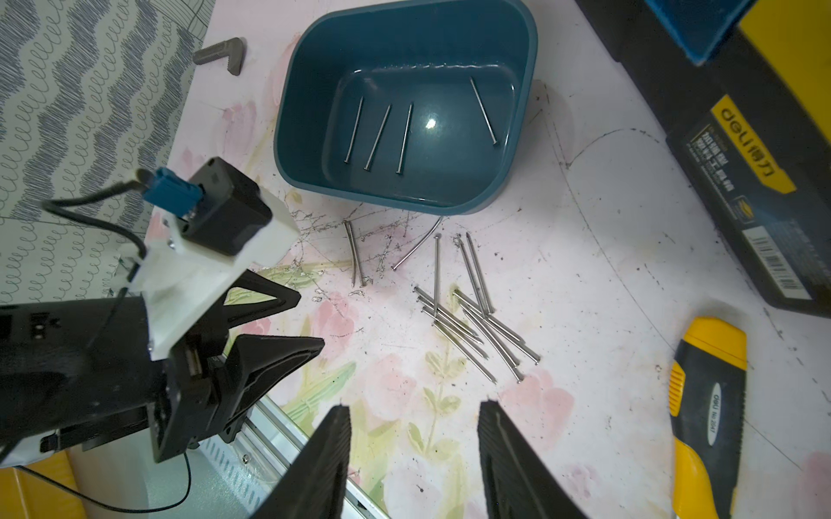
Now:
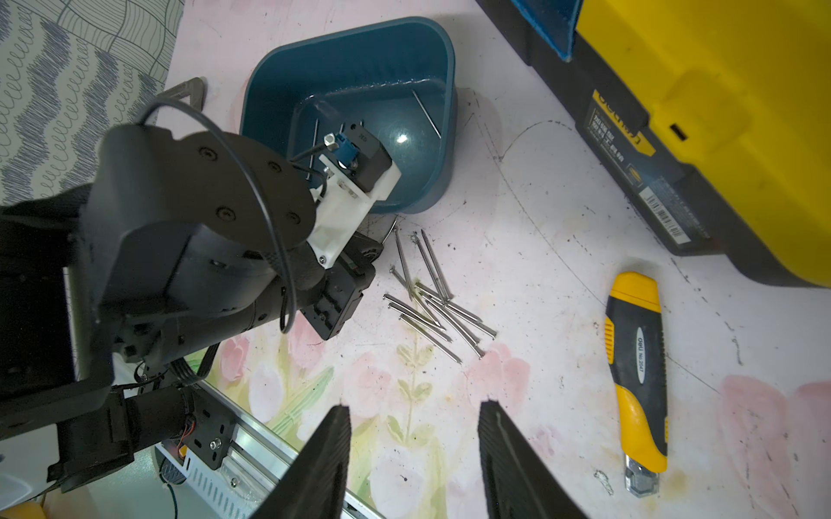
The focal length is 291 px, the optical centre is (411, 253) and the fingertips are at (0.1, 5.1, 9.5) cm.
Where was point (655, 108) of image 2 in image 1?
out of view
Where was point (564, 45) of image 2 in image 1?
[702, 44]
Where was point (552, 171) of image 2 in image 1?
[628, 188]
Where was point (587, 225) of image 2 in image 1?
[662, 255]
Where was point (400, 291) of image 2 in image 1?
[436, 295]
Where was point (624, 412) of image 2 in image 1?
[682, 470]
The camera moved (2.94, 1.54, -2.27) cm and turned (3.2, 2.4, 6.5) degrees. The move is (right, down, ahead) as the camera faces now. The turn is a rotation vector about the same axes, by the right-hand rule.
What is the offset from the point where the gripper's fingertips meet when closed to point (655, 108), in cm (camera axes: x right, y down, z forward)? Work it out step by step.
Same point in image 1: out of view, so can't triangulate
Estimated depth ≈ 12.6 cm
Right of the camera ≈ 10.6 cm
Down from the camera ≈ -5.9 cm
Offset = (right, down, depth) − fingertips = (10.6, -5.9, 12.6) − (0.1, 5.1, 9.5) = (10.5, -11.0, 3.1) cm
Between the fingers? no
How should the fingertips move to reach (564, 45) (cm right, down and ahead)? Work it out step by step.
Same point in image 1: (702, 44)
Lens distortion: small
With the camera's turn undone = (702, 44) rotated by (-3.2, -2.4, -6.5) degrees = (646, 47)
Disparity in x = 646 − 564 = 82 px
Pixels from centre = 646 − 411 = 235 px
Depth = (focal length × move right − pixels from centre × move ahead) ÷ disparity = (291 × 2.94 − 235 × (-2.27)) ÷ 82 = (855.54 − (-533.45)) ÷ 82 = 1388.99 ÷ 82 = 16.9 cm
Right of the camera ≈ 8.8 cm
Down from the camera ≈ -11.3 cm
Offset = (right, down, depth) − fingertips = (8.8, -11.3, 16.9) − (0.1, 5.1, 9.5) = (8.7, -16.4, 7.4) cm
Between the fingers? no
